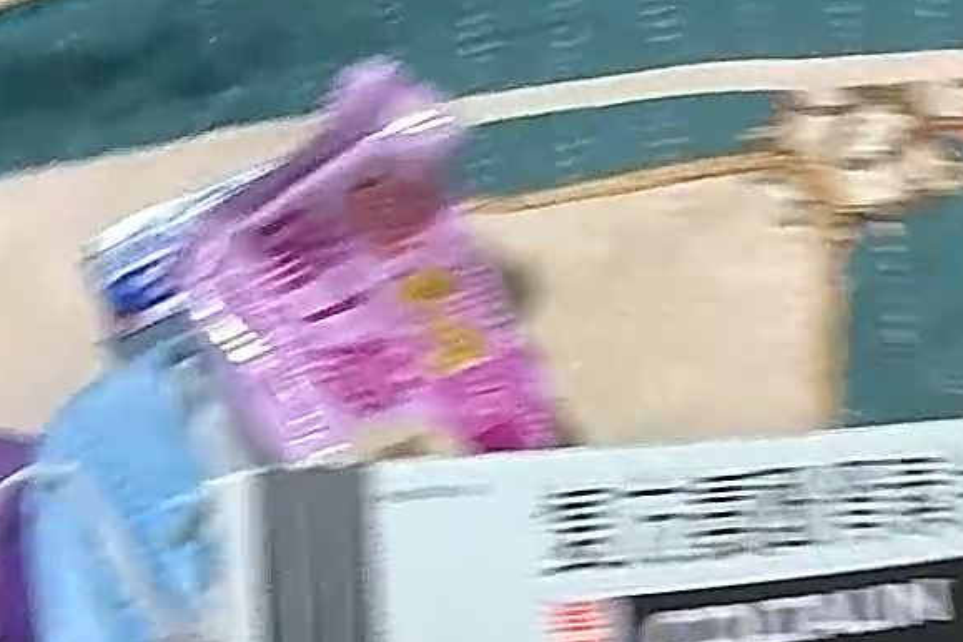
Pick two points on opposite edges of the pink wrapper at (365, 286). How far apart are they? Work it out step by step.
Actual size ~ 4.8 cm
Edges: (204, 344), (480, 246)
Size in pixels = sqrt((480 - 204)**2 + (344 - 246)**2) = 293 px
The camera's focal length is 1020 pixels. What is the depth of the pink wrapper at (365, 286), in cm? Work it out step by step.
Depth = focal length * actual size / size in pixels = 1020 * 4.8 / 293 = 16.7 cm
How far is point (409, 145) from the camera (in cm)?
16.0
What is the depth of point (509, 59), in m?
0.20
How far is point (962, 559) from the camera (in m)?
0.14
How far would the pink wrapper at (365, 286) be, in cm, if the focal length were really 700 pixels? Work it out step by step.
Depth = focal length * actual size / size in pixels = 700 * 4.8 / 293 = 11.5 cm
